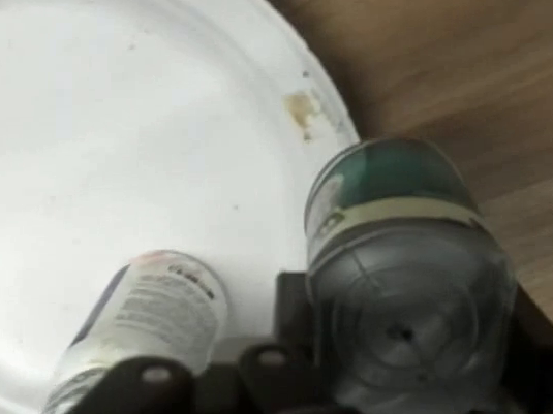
Of the surface at (346, 370) and the surface at (529, 224), the one farther from the camera is the surface at (529, 224).
The camera's distance to the surface at (280, 191) comes out to 262 mm.
Of the surface at (519, 37) and the surface at (150, 395), the shallower in depth is the surface at (150, 395).
The estimated depth of the surface at (188, 204) from the camera is 269 mm.
From the viewpoint of this photo, the surface at (391, 105) is 246 mm away.
The surface at (391, 105) and the surface at (280, 191) sit about 48 mm from each other.
